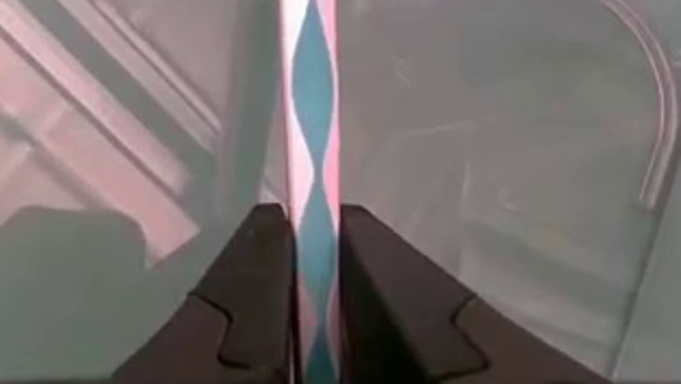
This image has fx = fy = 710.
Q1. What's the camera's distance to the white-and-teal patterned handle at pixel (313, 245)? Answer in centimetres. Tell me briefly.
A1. Around 9.5 cm.

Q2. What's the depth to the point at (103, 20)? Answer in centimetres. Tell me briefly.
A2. 14.9 cm or so.

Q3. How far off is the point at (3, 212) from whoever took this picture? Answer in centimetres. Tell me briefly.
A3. 13.5 cm from the camera.

